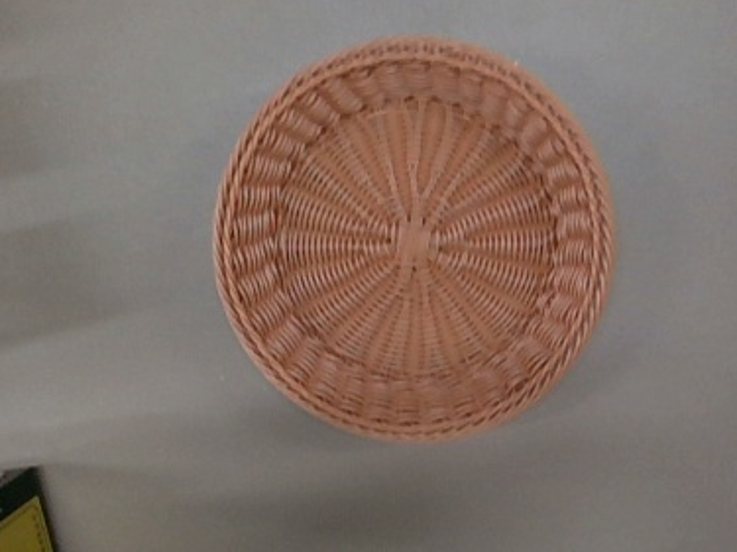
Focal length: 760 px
* **reddish-brown wicker basket in view:** YES
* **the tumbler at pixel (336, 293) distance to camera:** no tumbler in this image
